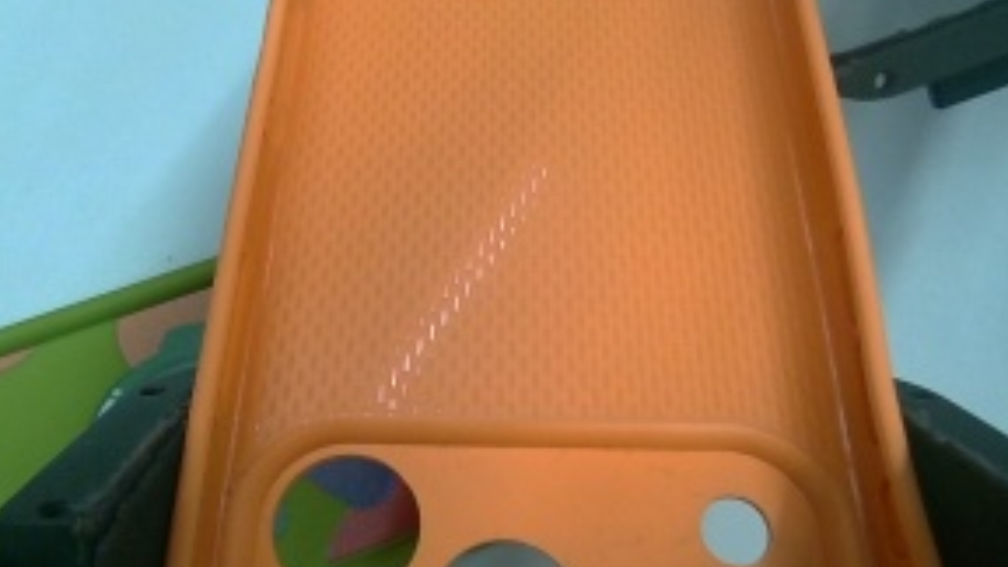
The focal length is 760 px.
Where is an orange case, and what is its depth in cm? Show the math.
Position in the image: (544, 306)
Endpoints: (208, 358), (883, 358)
Span in pixels = 883 - 208 = 675 px
Actual span ≈ 7.1 cm
Depth = focal length · actual span / span in pixels = 760 · 7.1 / 675 = 8.0 cm
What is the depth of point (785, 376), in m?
0.084
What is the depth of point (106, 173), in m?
0.183
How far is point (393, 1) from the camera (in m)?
0.103
